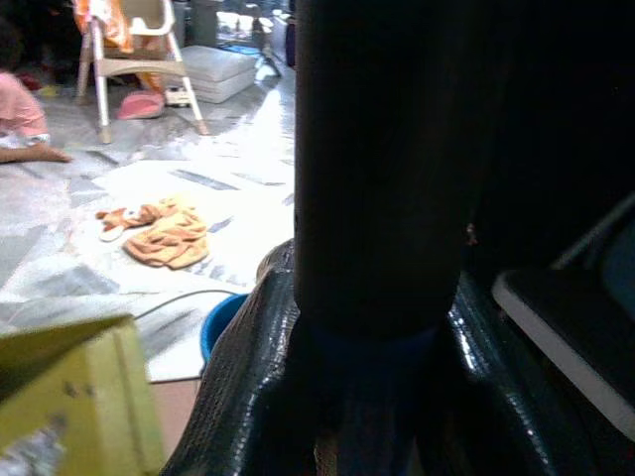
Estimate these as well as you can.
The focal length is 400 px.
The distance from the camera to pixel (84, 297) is 113.1 cm.
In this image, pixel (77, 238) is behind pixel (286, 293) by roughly 127.8 cm.
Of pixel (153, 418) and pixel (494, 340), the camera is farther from pixel (153, 418).
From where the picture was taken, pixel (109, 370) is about 69.4 cm away.
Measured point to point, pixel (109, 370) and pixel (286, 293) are 75.7 cm apart.
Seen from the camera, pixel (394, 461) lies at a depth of 7.0 cm.
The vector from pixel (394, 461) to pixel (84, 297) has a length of 125.9 cm.
